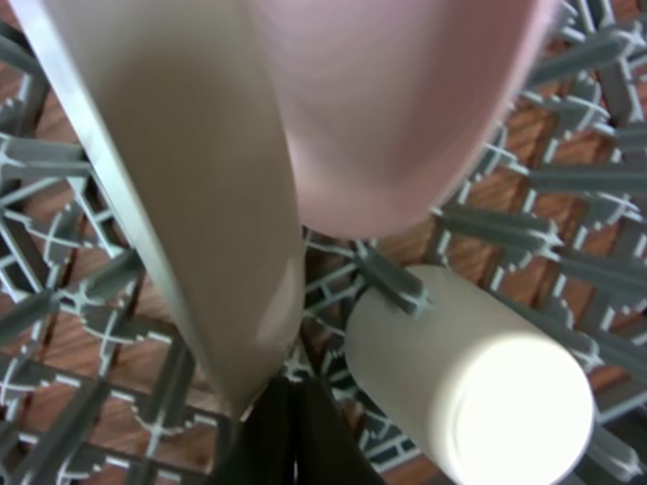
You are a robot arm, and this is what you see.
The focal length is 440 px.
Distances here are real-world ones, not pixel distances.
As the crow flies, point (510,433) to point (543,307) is 13 cm.
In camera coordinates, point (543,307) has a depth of 26 cm.
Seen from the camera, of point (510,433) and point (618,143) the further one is point (618,143).
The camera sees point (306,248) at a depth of 23 cm.
